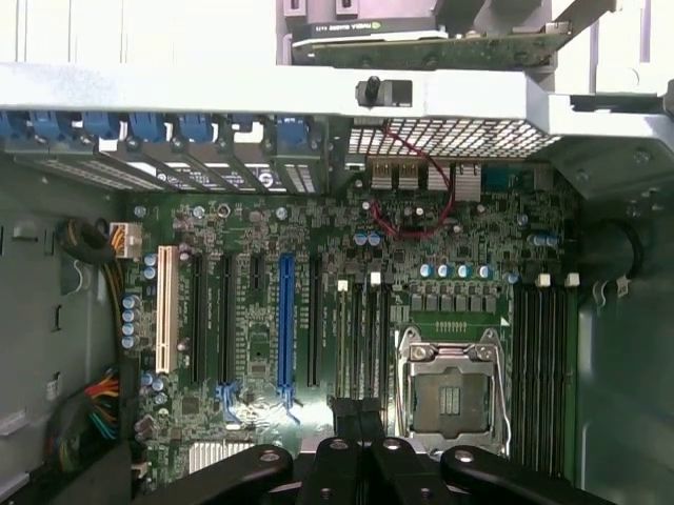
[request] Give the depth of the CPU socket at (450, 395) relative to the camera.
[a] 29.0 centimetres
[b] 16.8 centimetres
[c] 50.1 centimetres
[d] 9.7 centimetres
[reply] a
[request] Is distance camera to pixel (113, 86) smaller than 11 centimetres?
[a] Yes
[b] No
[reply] b
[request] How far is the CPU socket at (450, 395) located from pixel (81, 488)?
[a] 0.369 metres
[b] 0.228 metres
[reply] b
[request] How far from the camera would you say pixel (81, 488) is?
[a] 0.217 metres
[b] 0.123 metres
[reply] a
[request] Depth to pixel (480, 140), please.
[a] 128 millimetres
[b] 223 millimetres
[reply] b
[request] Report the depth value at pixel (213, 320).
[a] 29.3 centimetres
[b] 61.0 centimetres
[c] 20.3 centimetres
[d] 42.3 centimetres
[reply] a
